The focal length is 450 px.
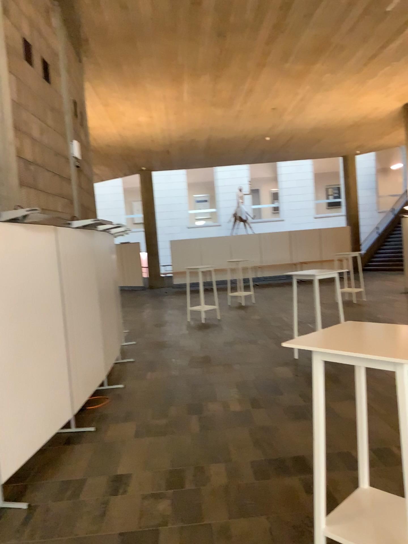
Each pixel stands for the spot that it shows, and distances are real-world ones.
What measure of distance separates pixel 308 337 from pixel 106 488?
199 cm

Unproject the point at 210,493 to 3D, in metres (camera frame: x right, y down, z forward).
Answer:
(0.05, 1.50, 2.98)

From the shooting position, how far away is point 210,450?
3572 millimetres

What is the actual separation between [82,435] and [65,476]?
27.6 inches

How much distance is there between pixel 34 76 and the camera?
4.55m

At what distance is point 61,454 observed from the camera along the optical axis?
3680 mm

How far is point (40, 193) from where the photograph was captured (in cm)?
456

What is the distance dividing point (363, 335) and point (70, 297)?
3130 millimetres

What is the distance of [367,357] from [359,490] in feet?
3.21

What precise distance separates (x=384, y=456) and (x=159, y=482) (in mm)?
1607

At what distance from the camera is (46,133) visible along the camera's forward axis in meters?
4.90

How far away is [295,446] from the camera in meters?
3.51

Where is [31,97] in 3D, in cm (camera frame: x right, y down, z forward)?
(-170, -167, 447)

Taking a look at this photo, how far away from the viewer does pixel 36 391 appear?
11.7 feet

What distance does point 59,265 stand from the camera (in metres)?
4.25

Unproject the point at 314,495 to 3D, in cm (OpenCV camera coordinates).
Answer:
(50, 103, 203)

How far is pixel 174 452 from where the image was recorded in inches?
141
